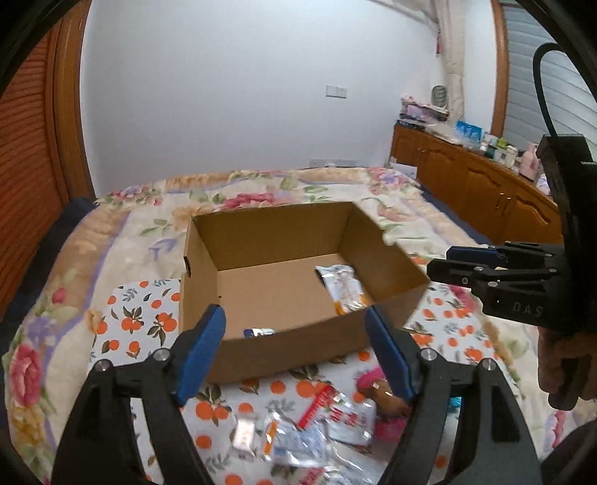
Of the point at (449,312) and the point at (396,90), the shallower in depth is the point at (449,312).
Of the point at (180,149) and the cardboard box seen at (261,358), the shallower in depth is the cardboard box seen at (261,358).
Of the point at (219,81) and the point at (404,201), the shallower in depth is the point at (404,201).
